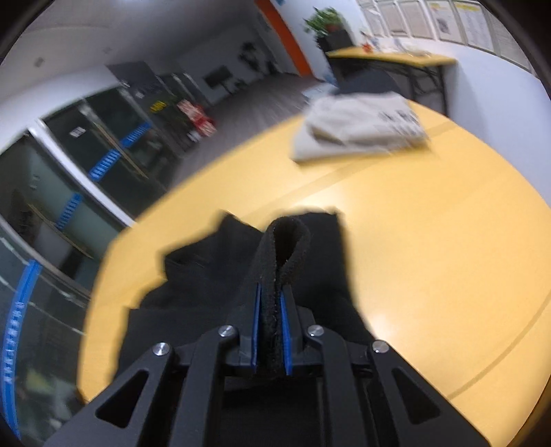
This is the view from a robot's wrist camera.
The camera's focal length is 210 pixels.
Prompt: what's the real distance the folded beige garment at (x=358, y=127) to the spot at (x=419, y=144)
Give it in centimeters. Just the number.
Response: 14.3

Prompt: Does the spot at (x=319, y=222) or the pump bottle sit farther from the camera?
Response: pump bottle not found

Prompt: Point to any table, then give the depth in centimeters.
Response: (x=430, y=258), 21.8 cm

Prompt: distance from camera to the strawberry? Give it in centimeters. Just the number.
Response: strawberry not found

